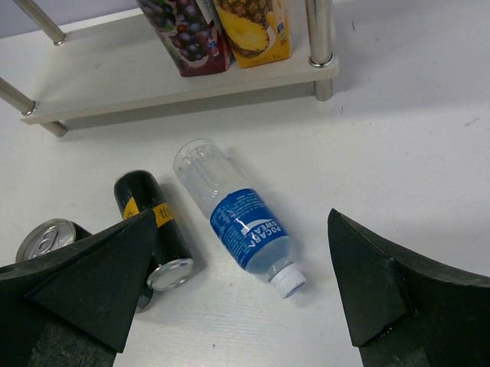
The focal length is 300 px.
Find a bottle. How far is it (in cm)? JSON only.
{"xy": [253, 235], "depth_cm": 29.5}
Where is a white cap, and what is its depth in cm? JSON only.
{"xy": [288, 280], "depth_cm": 28.7}
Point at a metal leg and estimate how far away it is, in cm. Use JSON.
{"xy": [38, 13], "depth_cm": 50.1}
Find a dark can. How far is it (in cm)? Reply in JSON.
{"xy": [138, 193], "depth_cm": 36.5}
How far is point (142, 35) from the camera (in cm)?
48.7
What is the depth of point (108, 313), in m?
0.10
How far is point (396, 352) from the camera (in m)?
0.08
